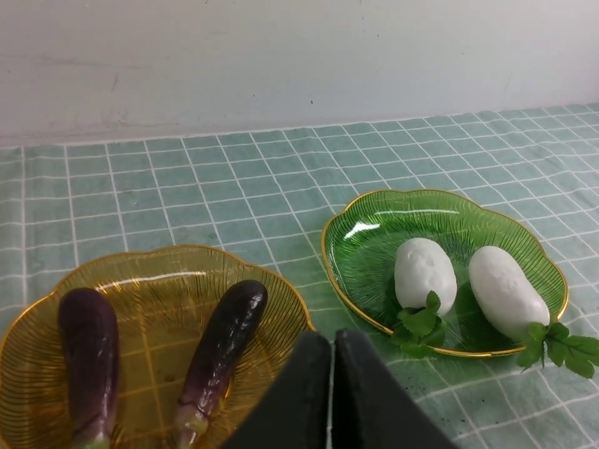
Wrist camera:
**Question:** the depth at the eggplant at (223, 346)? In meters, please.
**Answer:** 0.463 meters.

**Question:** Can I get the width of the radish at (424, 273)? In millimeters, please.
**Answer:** 53 millimeters.

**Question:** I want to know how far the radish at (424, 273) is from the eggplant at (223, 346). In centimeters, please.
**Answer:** 19.1 centimeters.

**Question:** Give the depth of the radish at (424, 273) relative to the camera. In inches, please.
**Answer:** 20.4 inches.

